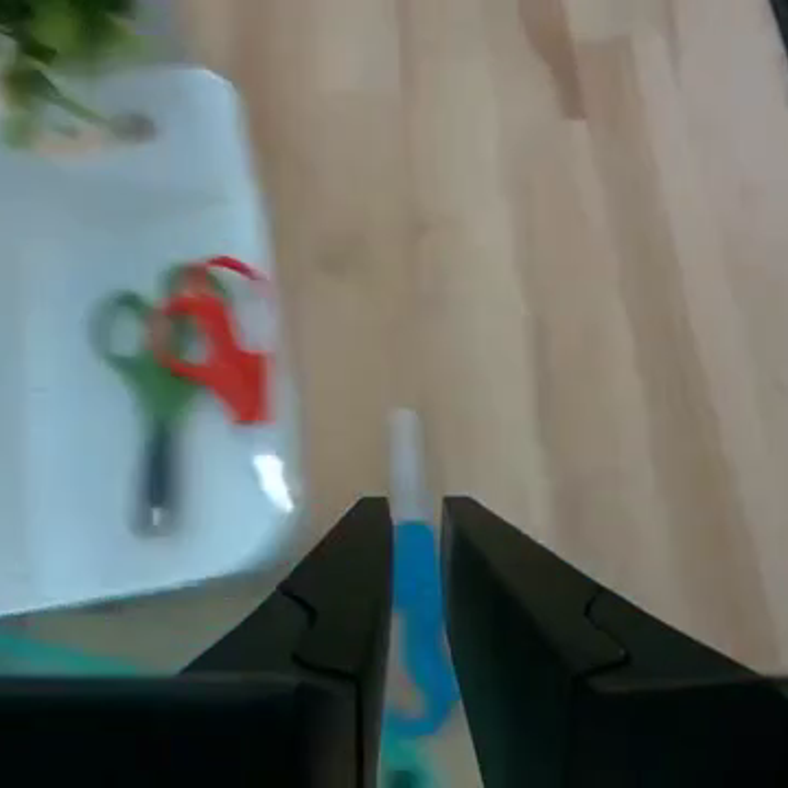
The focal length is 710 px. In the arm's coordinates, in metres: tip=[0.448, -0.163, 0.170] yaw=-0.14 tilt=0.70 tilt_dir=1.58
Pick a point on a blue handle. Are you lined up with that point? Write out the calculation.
Blue handle: pixel (410, 557)
Spot straight below the gripper: (433, 602)
Gap right in the image ≈ -0.010 m
Gap up in the image ≈ 0.018 m
Image right, in the arm's axes = (cos(yaw), sin(yaw)) = (cos(-0.14), sin(-0.14)) = (0.990, -0.140)
Image up, in the arm's axes = (-sin(yaw), cos(yaw)) = (0.140, 0.990)
Move = gap right · image right + gap up · image up = -0.010 · (0.990, -0.140) + 0.018 · (0.140, 0.990) = (-0.007, 0.019) m
New position = tip + move = (0.448, -0.163) + (-0.007, 0.019) = (0.441, -0.144) m
Distance to move = √((-0.007)² + 0.019²) = 0.02025 m
Lined up (within 0.02 m)? 0.02025 ≥ 0.02, so no
